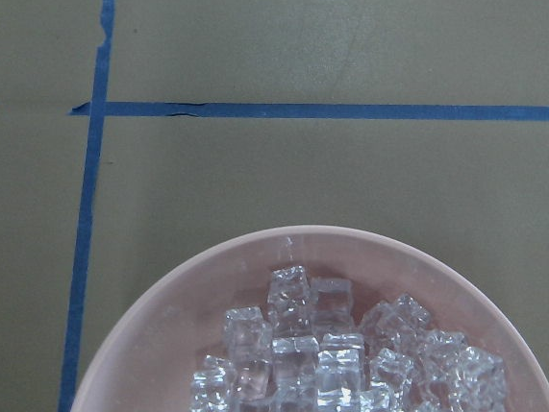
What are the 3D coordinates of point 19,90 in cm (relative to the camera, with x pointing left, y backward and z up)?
(17.7, -31.2, 8.0)

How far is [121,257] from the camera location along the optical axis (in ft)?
0.959

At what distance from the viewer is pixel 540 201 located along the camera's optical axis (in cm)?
28.3

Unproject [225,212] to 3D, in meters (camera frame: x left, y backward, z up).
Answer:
(0.032, -0.293, -0.004)

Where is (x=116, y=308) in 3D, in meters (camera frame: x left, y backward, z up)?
(0.100, -0.288, -0.065)

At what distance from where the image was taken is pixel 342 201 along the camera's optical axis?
290mm

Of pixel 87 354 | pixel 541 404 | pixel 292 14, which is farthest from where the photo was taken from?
pixel 292 14

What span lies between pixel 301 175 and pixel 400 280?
0.349 ft

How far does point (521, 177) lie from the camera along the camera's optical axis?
11.27 inches

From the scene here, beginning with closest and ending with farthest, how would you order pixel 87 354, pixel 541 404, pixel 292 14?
1. pixel 541 404
2. pixel 87 354
3. pixel 292 14

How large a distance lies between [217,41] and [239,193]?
10.9cm

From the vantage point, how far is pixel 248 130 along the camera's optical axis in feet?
0.984

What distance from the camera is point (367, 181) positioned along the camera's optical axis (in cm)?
29.1

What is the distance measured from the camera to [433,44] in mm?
302

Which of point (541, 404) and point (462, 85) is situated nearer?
point (541, 404)

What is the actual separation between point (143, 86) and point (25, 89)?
0.083 meters

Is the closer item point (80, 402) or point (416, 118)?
point (80, 402)

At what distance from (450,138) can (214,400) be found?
21.6 cm

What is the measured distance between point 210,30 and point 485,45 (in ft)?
0.628

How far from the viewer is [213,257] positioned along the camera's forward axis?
19.3 cm

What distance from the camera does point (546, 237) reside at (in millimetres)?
280

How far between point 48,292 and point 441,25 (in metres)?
0.319

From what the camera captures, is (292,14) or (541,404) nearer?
(541,404)
